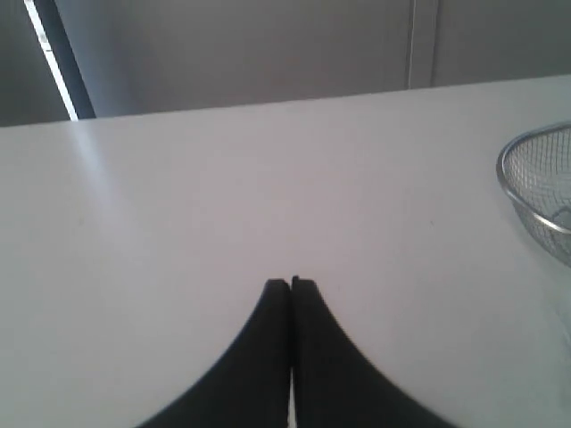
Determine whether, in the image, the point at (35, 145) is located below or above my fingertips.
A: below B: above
B
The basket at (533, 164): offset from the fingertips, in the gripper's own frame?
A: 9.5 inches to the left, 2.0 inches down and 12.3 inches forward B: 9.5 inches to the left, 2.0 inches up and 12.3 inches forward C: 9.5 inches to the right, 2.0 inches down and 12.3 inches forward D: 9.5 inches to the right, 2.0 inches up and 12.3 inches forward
C
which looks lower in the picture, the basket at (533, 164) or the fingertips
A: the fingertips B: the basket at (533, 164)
A
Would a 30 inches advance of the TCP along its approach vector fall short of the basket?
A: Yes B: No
B
